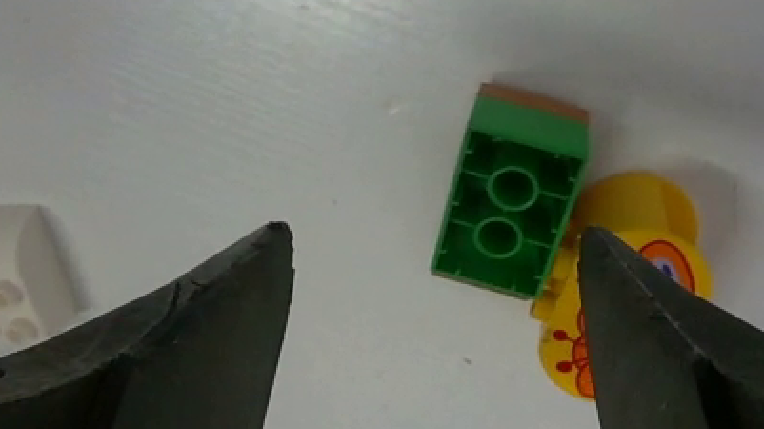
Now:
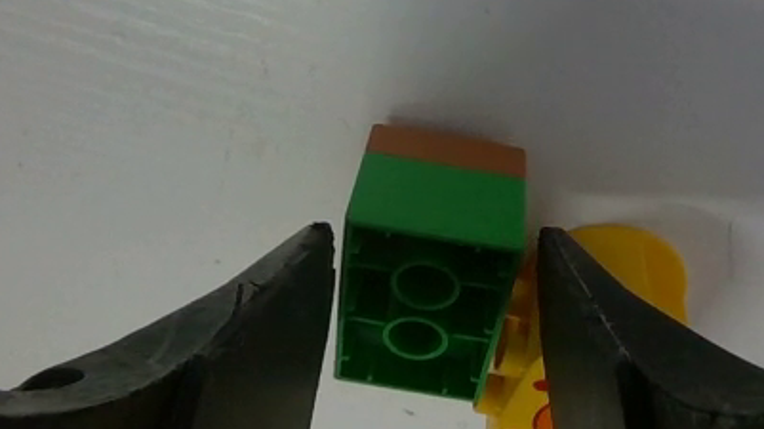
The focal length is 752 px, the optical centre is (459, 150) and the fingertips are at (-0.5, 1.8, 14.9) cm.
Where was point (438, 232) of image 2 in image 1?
[530, 142]
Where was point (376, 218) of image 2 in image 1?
[487, 128]
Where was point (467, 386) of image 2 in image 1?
[531, 283]
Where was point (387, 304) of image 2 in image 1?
[480, 206]
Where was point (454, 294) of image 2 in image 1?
[533, 197]
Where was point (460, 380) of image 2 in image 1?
[526, 278]
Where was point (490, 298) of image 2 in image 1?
[557, 206]
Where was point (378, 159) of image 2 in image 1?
[486, 100]
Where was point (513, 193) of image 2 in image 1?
[581, 134]
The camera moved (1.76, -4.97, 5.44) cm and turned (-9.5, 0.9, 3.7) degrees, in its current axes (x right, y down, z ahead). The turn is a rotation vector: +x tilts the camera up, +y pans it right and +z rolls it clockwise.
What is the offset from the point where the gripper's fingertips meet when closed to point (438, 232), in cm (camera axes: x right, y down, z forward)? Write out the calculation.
Same point in image 1: (530, 142)
Lens distortion: small
With the camera's turn undone = (530, 142) rotated by (9.5, -0.9, -3.7) degrees = (514, 12)
Parallax in y = 12 - 232 = -220 px
Pixels from centre = 12 - 150 = -138 px
Depth = (focal length * move down - pixels from centre * move ahead) / parallax = (752 * (-4.97) - (-138) * 5.44) / (-220) = (-3737.44 - (-750.72)) / (-220) = -2986.72 / (-220) = 13.6 cm
Right of the camera = (x - centre x) * depth / focal length = (438 - 459) * 13.6 / 752 = -0.4 cm
Down from the camera = (y - centre y) * depth / focal length = (232 - 150) * 13.6 / 752 = 1.5 cm
From the fingertips = (right, down, depth) - fingertips = (-0.4, 1.5, 13.6) - (-0.5, 1.8, 14.9) = (0.1, -0.3, -1.3) cm
Between the fingers? maybe
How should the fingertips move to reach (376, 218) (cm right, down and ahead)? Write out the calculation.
Same point in image 1: (487, 128)
Lens distortion: small
With the camera's turn undone = (487, 128) rotated by (9.5, -0.9, -3.7) degrees = (470, 0)
Parallax in y = 0 - 218 = -218 px
Pixels from centre = 0 - 150 = -150 px
Depth = (focal length * move down - pixels from centre * move ahead) / parallax = (752 * (-4.97) - (-150) * 5.44) / (-218) = (-3737.44 - (-816)) / (-218) = -2921.44 / (-218) = 13.4 cm
Right of the camera = (x - centre x) * depth / focal length = (376 - 459) * 13.4 / 752 = -1.5 cm
Down from the camera = (y - centre y) * depth / focal length = (218 - 150) * 13.4 / 752 = 1.2 cm
From the fingertips = (right, down, depth) - fingertips = (-1.5, 1.2, 13.4) - (-0.5, 1.8, 14.9) = (-1.0, -0.6, -1.5) cm
Between the fingers? maybe
